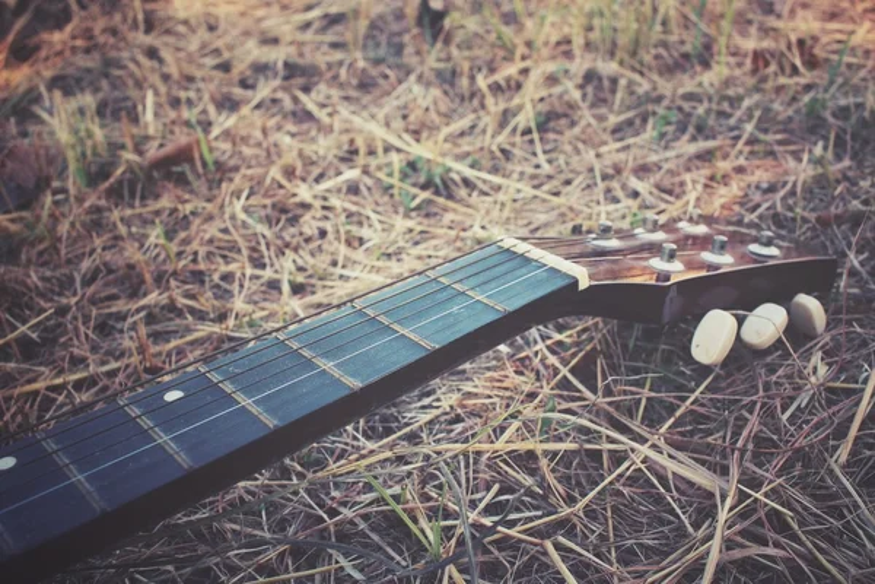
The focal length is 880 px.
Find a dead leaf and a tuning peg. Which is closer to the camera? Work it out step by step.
Dead leaf: pixel (174, 154), depth ≈ 54.8 cm
Tuning peg: pixel (713, 337), depth ≈ 36.5 cm
Comparison: 36.5 < 54.8
Closer to the camera: tuning peg
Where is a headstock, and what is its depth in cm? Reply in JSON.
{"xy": [697, 281], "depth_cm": 38.1}
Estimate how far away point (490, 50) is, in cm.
64.9
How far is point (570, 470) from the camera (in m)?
0.359
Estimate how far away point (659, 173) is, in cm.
52.6
